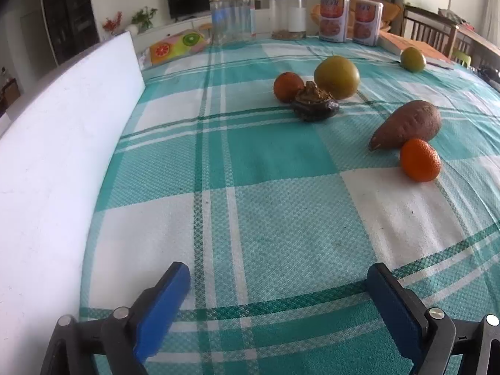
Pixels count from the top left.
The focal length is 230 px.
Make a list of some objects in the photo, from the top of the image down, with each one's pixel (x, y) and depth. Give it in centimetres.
1. orange book: [395, 44], 38.0 cm
2. yellow-green round fruit: [412, 59], 30.0 cm
3. yellow-green round fruit: [337, 75], 19.8 cm
4. brown sweet potato: [420, 119], 15.1 cm

